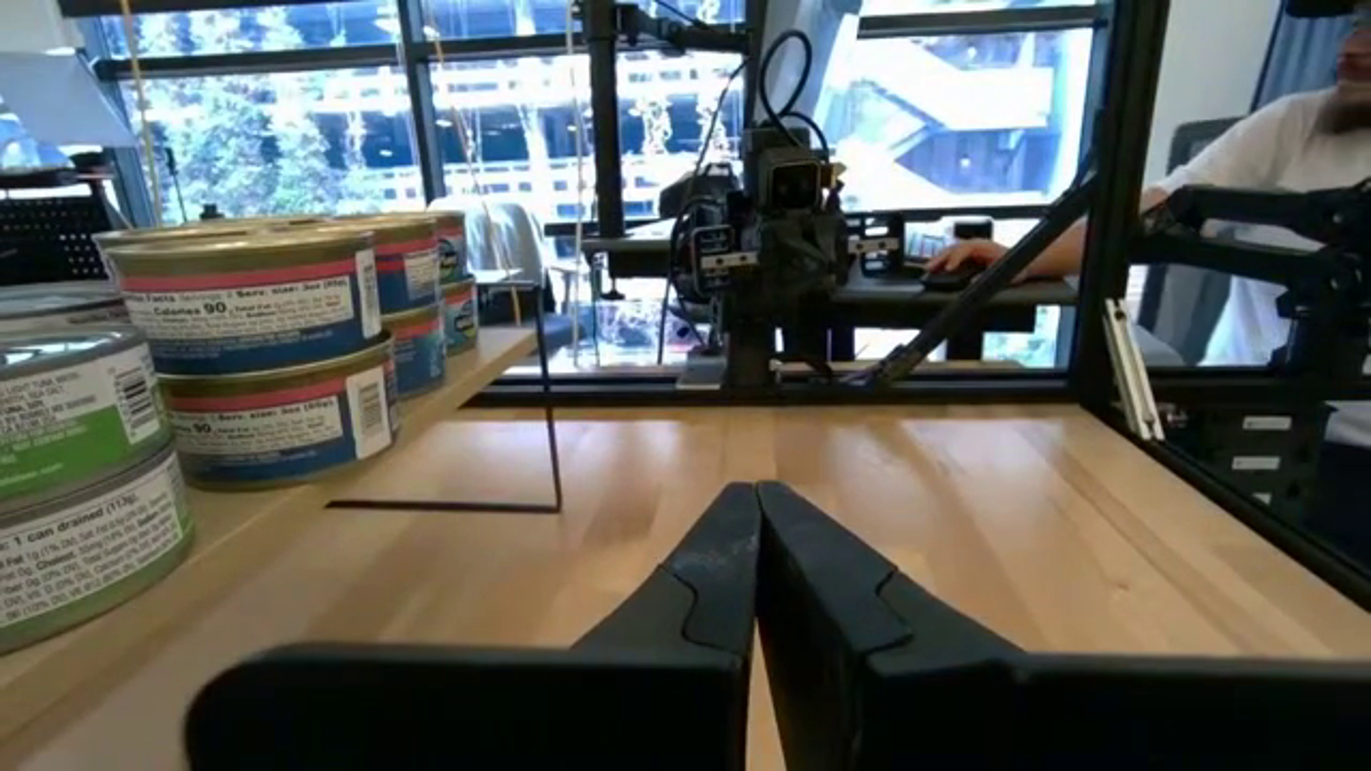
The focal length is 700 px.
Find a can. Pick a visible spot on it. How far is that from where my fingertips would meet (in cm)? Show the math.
Where the fingertips would meet: at (755, 513), depth: about 11.0 cm
Can: at (273, 427), depth: about 23.8 cm
Ahead = object depth - fingertip depth = 23.8 - 11.0 = 12.8 cm
Right of the fingertips: about -15.5 cm
Down from the fingertips: about -0.7 cm
Distance = sqrt(ahead^2 + right^2 + down^2) = sqrt(12.8^2 + (-15.5)^2 + (-0.7)^2) = 20.1 cm
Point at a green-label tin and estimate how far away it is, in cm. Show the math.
Position in the image: (82, 416)
Edge pixels: (69, 331), (87, 484)
Span in pixels = sqrt((87 - 69)^2 + (484 - 331)^2) = 154 px
Actual span: about 4.0 cm
Distance = focal length * actual span / span in pixels = 700 * 4.0 / 154 = 18.2 cm
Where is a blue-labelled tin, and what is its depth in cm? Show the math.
Position in the image: (245, 303)
Edge pixels: (238, 236), (252, 370)
Span in pixels = sqrt((252 - 238)^2 + (370 - 236)^2) = 135 px
Actual span: about 4.4 cm
Distance = focal length * actual span / span in pixels = 700 * 4.4 / 135 = 22.8 cm
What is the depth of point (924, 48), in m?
2.88
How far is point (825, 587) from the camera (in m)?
0.07
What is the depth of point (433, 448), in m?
0.66
